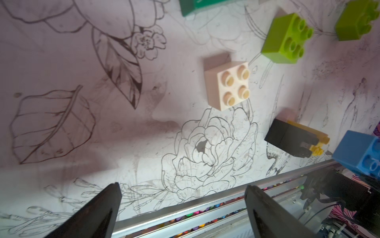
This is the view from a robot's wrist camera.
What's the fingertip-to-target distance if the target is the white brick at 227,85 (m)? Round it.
I'd put it at 0.08 meters.
